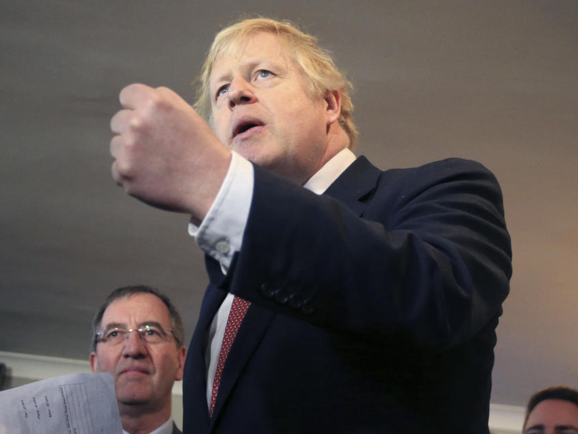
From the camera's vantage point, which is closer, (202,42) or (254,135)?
(254,135)

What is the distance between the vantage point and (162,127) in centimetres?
60

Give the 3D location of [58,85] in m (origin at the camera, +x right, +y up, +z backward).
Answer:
(-1.04, 0.60, -3.50)

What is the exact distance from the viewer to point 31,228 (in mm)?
4974

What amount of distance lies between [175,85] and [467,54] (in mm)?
1263

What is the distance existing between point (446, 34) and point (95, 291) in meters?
3.77

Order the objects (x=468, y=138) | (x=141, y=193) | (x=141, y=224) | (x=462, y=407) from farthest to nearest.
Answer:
(x=141, y=224)
(x=468, y=138)
(x=462, y=407)
(x=141, y=193)

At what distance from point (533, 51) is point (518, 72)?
0.15 metres

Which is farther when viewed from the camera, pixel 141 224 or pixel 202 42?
pixel 141 224

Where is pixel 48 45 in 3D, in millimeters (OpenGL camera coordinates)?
(-1007, 716, -3242)

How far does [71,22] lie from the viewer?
3.09 meters

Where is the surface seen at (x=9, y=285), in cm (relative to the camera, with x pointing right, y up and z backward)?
(-212, -52, -588)

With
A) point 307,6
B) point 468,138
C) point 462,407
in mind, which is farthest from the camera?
point 468,138

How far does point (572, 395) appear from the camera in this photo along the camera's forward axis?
2772mm

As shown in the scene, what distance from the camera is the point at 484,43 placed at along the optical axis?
3.10 m

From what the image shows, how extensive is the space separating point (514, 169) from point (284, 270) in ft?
11.8

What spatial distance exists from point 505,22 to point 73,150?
2263 mm

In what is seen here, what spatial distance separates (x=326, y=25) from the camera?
3.02 meters

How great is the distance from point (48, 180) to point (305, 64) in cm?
339

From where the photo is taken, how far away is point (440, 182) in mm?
836

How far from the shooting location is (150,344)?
2322 mm

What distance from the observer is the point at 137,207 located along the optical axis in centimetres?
464

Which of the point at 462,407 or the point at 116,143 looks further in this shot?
the point at 462,407
